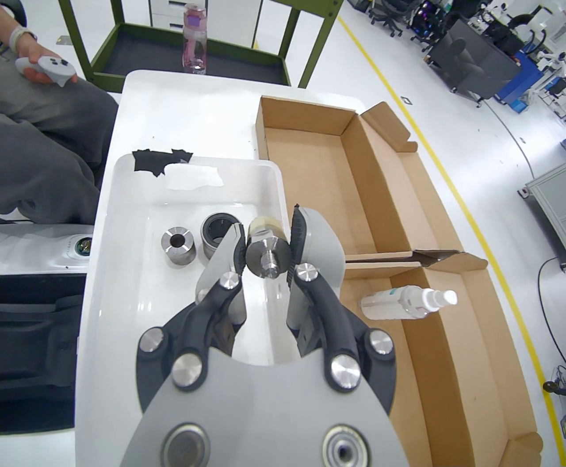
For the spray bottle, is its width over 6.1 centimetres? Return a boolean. false
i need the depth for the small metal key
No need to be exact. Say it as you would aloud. not visible
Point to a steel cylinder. <177, 247>
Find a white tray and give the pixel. <106, 273>
